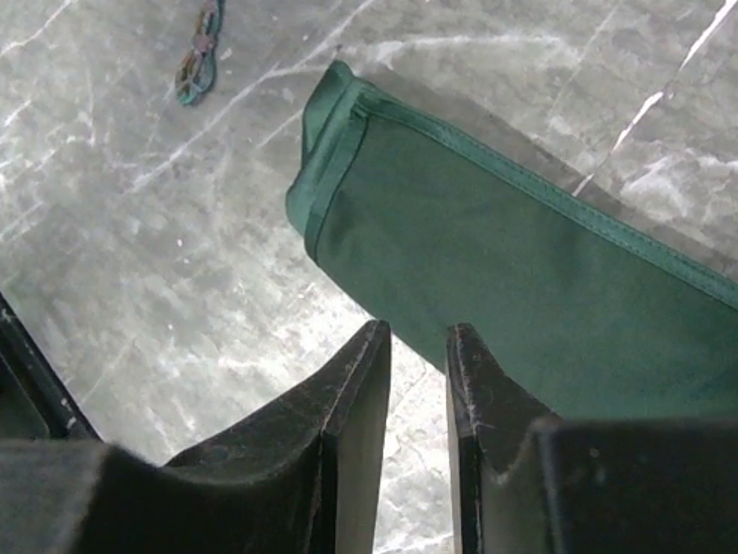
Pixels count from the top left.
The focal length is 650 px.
Measured from the camera, the farther of pixel (274, 342) and pixel (360, 542) is pixel (274, 342).
The direct distance between pixel (391, 491) and pixel (360, 542) works out to 7.8 inches.
Pixel (371, 352) is at a depth of 4.8 inches.
Taking depth into account, pixel (446, 8) and pixel (89, 319) are 10.3 inches apart.
